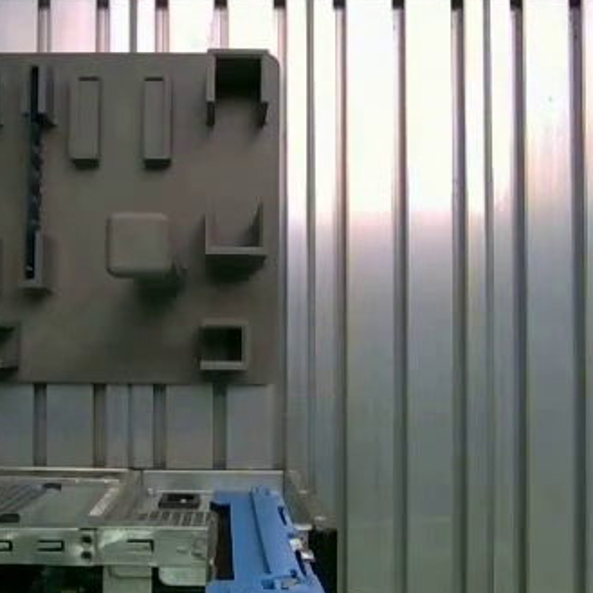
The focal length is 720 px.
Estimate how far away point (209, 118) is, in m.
0.458
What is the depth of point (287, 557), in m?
0.175
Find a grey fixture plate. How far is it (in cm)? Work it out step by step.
Position in the image: (166, 296)
Endpoints: (119, 54), (119, 383)
Size in pixels = 383 - 54 = 329 px
Real size ≈ 21.4 cm
Depth = focal length × real size / size in pixels = 720 × 21.4 / 329 = 46.8 cm
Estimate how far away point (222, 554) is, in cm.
18.7
